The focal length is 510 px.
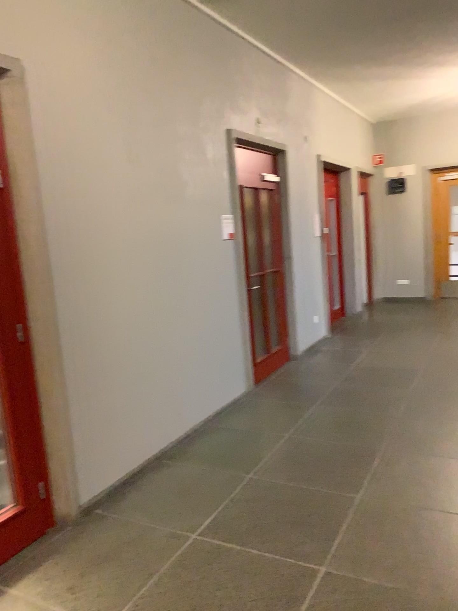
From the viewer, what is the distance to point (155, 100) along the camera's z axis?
3639mm

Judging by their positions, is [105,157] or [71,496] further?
[105,157]

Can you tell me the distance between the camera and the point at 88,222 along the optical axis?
304 centimetres

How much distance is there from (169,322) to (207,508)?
1.43 metres

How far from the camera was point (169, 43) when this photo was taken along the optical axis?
3.81 metres

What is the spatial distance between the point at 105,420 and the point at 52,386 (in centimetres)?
55

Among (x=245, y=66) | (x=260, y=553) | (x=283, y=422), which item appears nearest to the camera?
(x=260, y=553)

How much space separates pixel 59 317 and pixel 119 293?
1.82 ft

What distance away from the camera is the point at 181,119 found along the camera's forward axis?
3.96 metres

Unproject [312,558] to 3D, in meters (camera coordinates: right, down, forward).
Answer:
(0.39, 1.21, 2.35)

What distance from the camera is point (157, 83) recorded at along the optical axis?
3666 mm

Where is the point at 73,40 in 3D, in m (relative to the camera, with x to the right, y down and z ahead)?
(-0.89, -1.49, 2.92)

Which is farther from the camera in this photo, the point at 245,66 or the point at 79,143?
the point at 245,66

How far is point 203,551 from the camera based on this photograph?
246 cm

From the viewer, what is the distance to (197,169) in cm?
420

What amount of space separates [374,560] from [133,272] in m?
2.20

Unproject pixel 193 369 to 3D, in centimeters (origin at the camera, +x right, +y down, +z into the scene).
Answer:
(-28, 58, 411)

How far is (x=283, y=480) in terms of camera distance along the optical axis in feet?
10.2

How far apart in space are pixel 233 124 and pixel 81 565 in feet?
12.5

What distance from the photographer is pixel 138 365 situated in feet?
11.3

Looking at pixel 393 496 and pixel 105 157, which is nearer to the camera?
pixel 393 496

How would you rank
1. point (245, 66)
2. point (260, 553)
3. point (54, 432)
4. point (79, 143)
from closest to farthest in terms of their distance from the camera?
point (260, 553), point (54, 432), point (79, 143), point (245, 66)

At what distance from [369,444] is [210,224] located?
7.18ft
